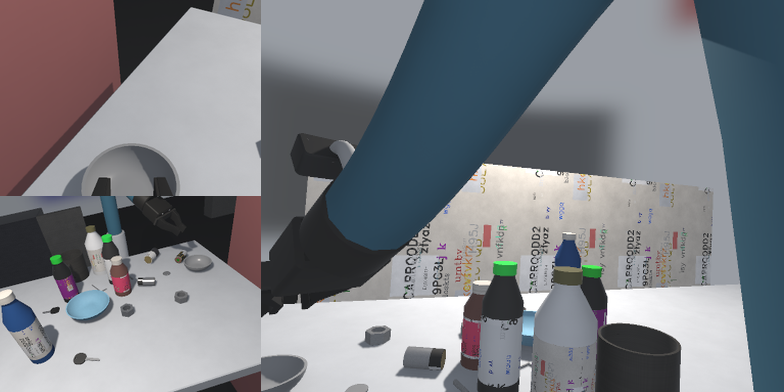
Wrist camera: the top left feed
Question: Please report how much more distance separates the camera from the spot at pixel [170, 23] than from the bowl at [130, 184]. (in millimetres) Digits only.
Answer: 1842

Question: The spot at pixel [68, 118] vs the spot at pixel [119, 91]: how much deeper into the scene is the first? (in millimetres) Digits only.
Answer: 240

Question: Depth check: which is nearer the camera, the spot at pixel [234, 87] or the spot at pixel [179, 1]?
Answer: spot at pixel [234, 87]

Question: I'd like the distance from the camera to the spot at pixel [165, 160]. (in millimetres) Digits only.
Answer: 250

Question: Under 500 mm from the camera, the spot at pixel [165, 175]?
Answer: Yes.

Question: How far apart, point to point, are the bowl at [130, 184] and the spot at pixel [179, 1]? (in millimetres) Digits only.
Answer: 2272

